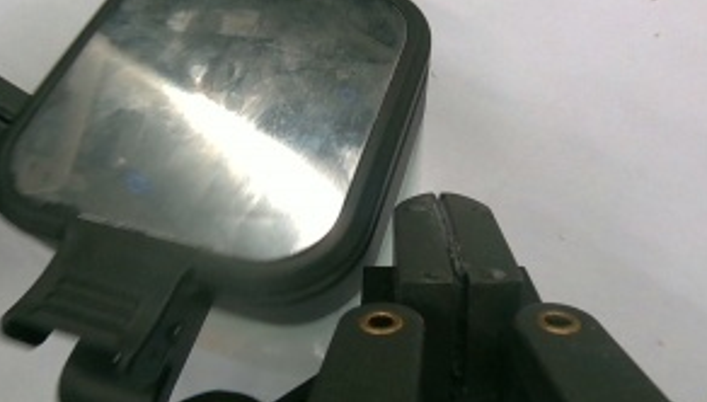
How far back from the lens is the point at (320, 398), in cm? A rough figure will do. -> 6 centimeters
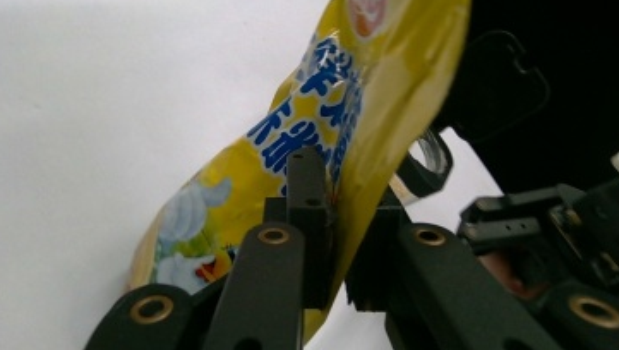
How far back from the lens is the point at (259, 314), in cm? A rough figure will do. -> 5 centimeters
